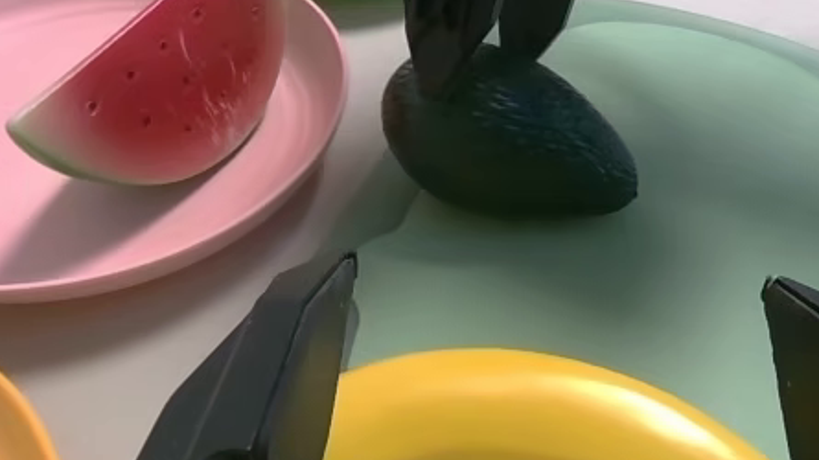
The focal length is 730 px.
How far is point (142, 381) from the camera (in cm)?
21.8
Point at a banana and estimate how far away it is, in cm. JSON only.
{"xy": [571, 427], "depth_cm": 17.4}
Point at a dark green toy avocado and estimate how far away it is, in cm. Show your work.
Position in the image: (514, 146)
Endpoints: (385, 131), (613, 131)
Size in pixels = 613 - 385 = 228 px
Actual size ≈ 7.7 cm
Distance from the camera = focal length × actual size / size in pixels = 730 × 7.7 / 228 = 24.7 cm
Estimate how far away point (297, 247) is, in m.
0.253
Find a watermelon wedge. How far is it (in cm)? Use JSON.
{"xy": [166, 100], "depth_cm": 22.9}
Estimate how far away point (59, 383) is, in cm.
21.6
